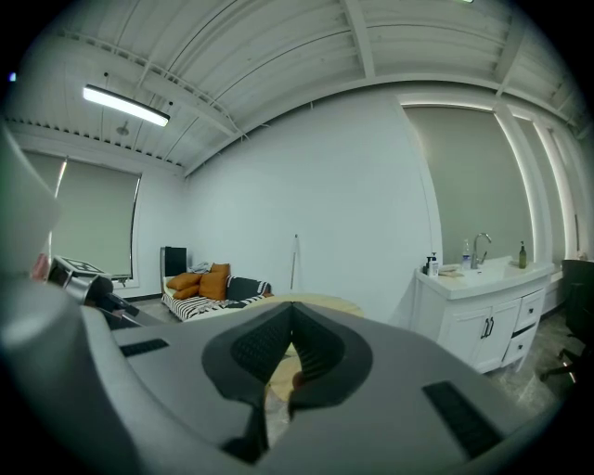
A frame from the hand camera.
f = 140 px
**What's the camera's distance to pixel (269, 201)? A rough figure will do. Write numbers in words.**
Five feet.

**Point to any table. Don't guess: give "None" if it isn't shown.**
(342, 305)

**distance from pixel (185, 169) to pixel (308, 265)? A rough figure will do. Write numbers in words.**
Eleven feet.

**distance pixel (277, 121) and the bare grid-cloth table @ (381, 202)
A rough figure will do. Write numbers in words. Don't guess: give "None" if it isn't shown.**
None

